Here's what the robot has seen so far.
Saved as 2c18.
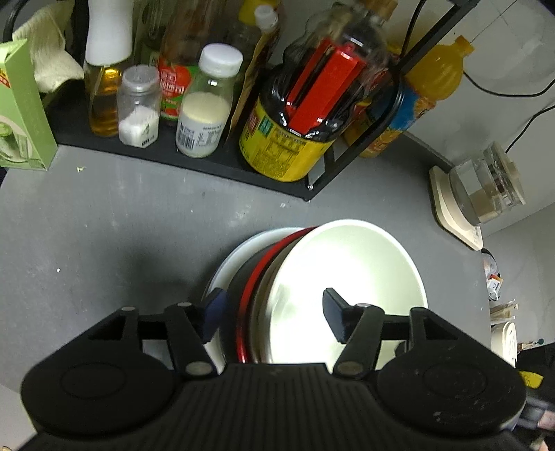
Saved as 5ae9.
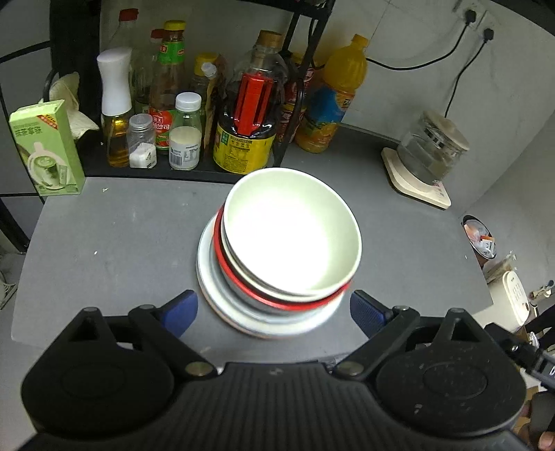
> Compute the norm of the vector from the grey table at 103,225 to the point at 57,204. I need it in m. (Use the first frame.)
0.067 m
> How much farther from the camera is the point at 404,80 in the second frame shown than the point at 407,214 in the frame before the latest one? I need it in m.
0.065 m
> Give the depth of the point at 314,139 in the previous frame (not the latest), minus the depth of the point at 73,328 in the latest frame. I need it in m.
0.172 m
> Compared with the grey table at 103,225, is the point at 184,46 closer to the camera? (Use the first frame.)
yes
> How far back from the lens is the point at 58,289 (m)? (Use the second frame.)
0.250 m
